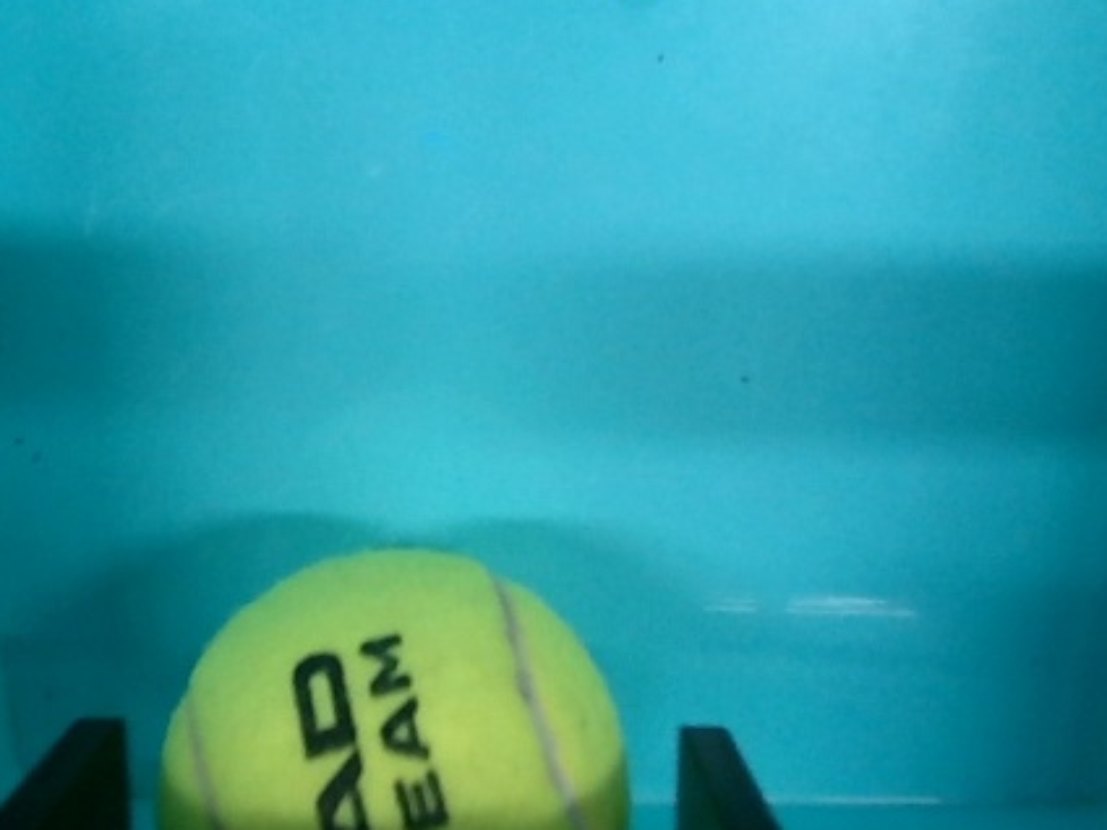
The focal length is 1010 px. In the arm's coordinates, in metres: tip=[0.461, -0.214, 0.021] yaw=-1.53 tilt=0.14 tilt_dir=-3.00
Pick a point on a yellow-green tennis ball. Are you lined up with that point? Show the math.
Yellow-green tennis ball: pixel (392, 807)
Spot straight below the gripper: (410, 755)
Error right in the picture ~ 0.000 m
Error up in the picture ~ 0.016 m, after correcting for the viewing angle (in raw pixels, the point is below the landing spot)
Picture right, in the arm's axes = (cos(yaw), sin(yaw)) = (cos(-1.53), sin(-1.53)) = (0.041, -0.999)
Picture up, in the arm's axes = (-sin(yaw), cos(yaw)) = (0.999, 0.041)
Move = error right * picture right + error up * picture up = 0.000 * (0.041, -0.999) + 0.016 * (0.999, 0.041) = (0.016, 0.001) m
New position = tip + move = (0.461, -0.214) + (0.016, 0.001) = (0.477, -0.213) m
Length of the move = sqrt(0.016**2 + 0.001**2) = 0.016 m
Lined up (within 0.02 m)? 0.016 < 0.02, so yes
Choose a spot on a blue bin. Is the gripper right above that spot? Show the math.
Blue bin: pixel (711, 194)
Spot straight below the gripper: (410, 755)
Error right in the picture ~ 0.050 m
Error up in the picture ~ 0.087 m
Picture right, in the arm's axes = (cos(yaw), sin(yaw)) = (cos(-1.53), sin(-1.53)) = (0.041, -0.999)
Picture up, in the arm's axes = (-sin(yaw), cos(yaw)) = (0.999, 0.041)
Move = error right * picture right + error up * picture up = 0.050 * (0.041, -0.999) + 0.087 * (0.999, 0.041) = (0.089, -0.046) m
New position = tip + move = (0.461, -0.214) + (0.089, -0.046) = (0.550, -0.260) m
Length of the move = sqrt(0.089**2 + (-0.046)**2) = 0.100 m
Lined up (within 0.02 m)? 0.100 >= 0.02, so no
